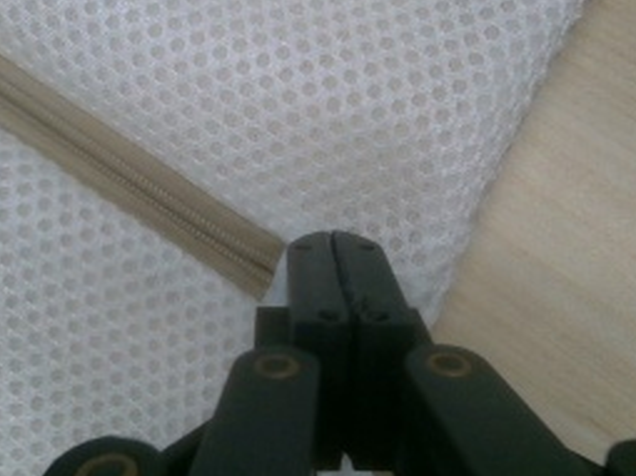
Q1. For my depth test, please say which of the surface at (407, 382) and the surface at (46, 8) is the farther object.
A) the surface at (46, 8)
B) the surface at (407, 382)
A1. A

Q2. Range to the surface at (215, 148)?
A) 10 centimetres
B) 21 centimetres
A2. A

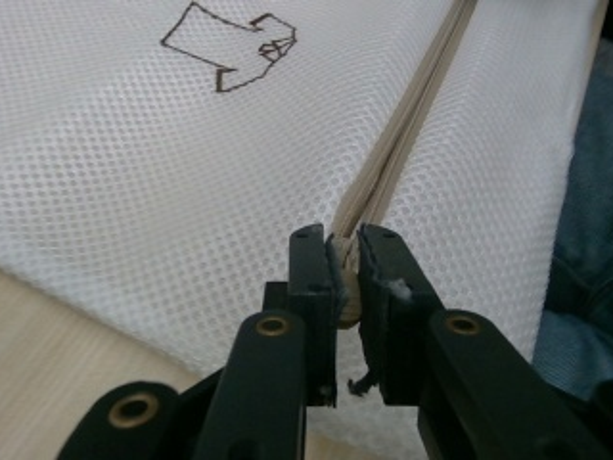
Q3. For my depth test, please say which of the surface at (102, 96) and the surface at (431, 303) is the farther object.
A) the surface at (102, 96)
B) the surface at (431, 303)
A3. A

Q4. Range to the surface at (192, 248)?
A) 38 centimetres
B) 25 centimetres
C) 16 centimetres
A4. C

